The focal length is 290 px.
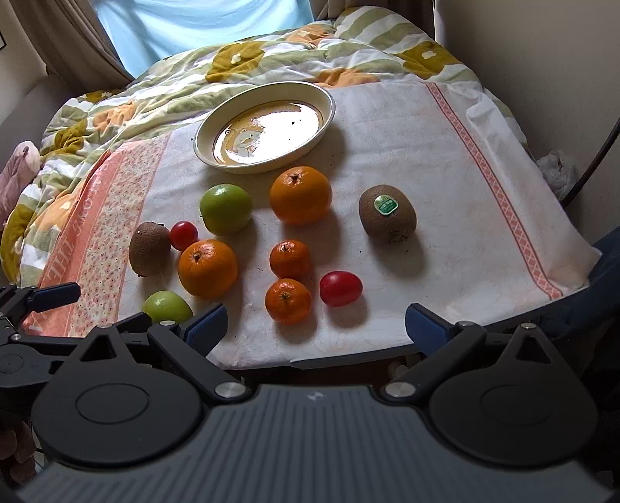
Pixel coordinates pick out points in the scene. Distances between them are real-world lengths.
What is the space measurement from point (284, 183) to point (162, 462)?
0.848 feet

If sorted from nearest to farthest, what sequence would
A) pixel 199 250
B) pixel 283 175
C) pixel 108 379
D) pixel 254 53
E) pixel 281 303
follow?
1. pixel 108 379
2. pixel 281 303
3. pixel 199 250
4. pixel 283 175
5. pixel 254 53

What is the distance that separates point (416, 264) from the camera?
0.26m

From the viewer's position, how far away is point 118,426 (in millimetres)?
37

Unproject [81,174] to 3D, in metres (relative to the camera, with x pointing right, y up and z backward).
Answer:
(-0.894, 0.244, -0.828)

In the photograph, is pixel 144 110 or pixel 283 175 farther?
pixel 144 110

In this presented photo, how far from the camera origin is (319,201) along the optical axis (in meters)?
0.27

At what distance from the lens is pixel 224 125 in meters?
0.42

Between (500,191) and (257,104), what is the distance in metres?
0.38

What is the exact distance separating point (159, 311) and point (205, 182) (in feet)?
0.65

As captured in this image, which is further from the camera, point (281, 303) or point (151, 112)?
point (151, 112)

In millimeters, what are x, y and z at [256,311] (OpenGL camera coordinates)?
(-53, -68, -257)

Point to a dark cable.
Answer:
[597,163]

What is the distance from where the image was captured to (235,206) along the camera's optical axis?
283 mm

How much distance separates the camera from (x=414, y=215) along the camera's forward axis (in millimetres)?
249

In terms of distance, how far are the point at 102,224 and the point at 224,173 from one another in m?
0.23

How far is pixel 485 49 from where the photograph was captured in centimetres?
79.6

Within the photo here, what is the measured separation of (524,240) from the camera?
24.4cm
